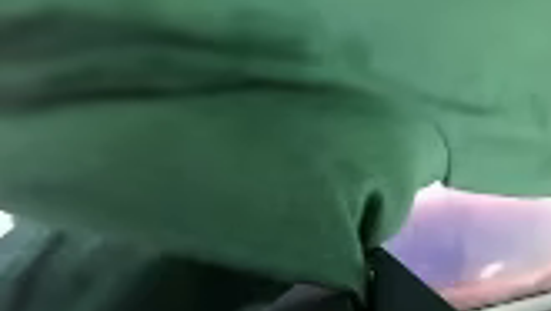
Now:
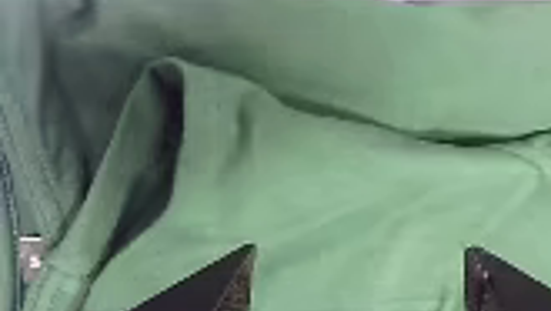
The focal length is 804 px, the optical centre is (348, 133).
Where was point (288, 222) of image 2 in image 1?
out of view
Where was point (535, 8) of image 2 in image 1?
out of view
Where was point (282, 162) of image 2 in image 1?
out of view
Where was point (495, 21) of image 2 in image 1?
out of view
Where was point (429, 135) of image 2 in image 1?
out of view
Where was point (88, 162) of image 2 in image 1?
out of view
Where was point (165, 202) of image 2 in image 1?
out of view
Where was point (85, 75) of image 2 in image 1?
out of view
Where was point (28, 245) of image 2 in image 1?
out of view
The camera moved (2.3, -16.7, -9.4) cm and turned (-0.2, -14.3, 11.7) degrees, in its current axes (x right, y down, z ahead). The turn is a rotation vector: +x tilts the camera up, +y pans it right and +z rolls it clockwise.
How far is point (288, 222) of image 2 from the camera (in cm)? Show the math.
Match in image 1: out of view, so can't triangulate
Depth: about 31.9 cm
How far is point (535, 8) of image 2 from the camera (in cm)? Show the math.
Match in image 1: out of view, so can't triangulate
Depth: about 37.5 cm
